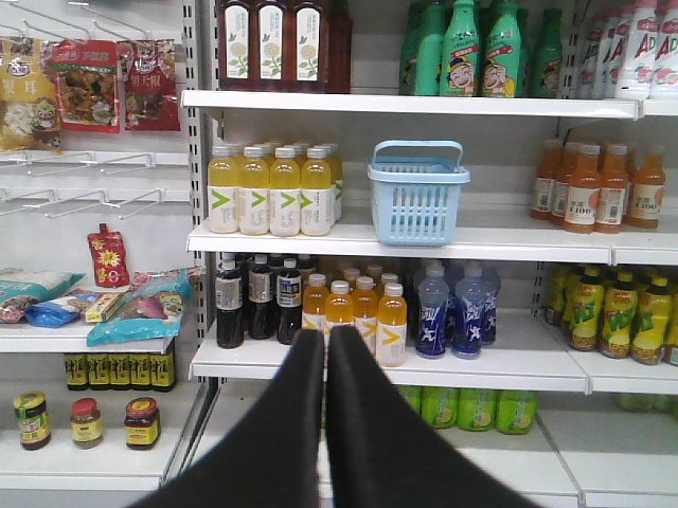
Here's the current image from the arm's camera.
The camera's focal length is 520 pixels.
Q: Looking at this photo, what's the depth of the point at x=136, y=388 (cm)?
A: About 150.9 centimeters from the camera.
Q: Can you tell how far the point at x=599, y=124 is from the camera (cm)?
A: Close to 134.7 centimeters.
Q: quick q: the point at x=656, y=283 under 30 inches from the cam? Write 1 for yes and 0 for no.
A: 0
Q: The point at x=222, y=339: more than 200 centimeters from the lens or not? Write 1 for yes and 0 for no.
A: 0
